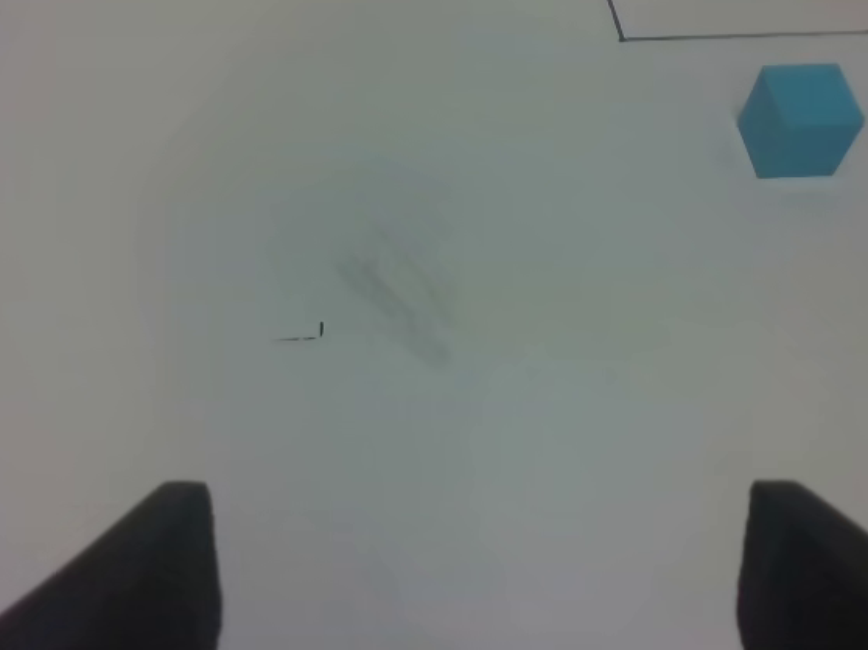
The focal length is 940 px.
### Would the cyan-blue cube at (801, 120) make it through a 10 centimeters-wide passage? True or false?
True

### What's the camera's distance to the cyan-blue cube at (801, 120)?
That's 44.9 centimeters.

